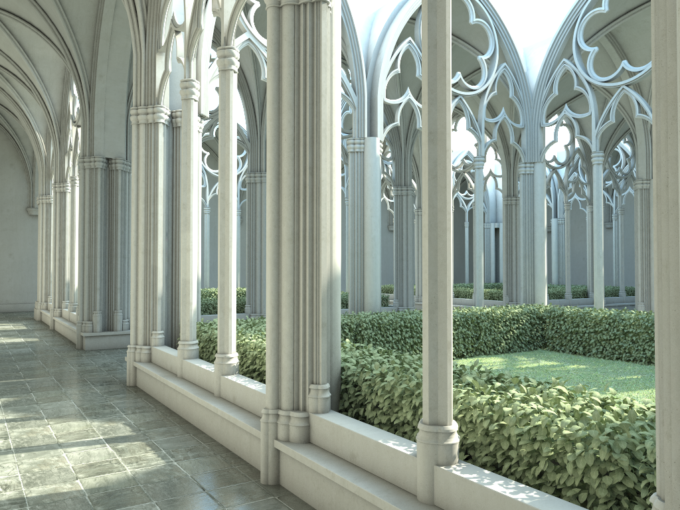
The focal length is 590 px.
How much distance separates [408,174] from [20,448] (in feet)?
43.4

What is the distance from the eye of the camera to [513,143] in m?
13.0

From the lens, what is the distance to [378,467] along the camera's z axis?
12.5 feet

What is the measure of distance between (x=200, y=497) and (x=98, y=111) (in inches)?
405

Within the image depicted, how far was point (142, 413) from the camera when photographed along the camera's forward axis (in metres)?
6.92

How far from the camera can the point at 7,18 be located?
1413 centimetres

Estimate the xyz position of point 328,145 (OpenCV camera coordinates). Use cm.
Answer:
(-9, -89, 475)

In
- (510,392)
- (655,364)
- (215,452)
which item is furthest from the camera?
(215,452)

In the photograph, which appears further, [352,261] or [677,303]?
[352,261]

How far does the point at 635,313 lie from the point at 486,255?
68.2 ft

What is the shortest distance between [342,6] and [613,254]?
19.7m

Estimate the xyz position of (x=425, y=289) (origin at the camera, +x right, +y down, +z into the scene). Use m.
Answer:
(0.50, 0.20, 3.45)

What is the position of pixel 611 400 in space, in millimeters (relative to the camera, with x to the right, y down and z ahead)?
(1604, 858, 3482)

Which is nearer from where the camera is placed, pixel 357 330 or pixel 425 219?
pixel 425 219

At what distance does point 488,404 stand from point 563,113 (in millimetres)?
10123

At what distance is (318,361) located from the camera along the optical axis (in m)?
4.60

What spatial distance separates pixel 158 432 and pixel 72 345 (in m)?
7.92

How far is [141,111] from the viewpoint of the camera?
8584mm

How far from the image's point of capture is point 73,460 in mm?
5229

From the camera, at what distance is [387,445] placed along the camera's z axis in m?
3.74

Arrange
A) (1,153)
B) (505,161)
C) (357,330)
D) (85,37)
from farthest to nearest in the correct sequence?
(1,153) > (505,161) > (85,37) > (357,330)

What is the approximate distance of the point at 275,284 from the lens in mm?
4708

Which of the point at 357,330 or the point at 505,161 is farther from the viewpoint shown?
the point at 505,161
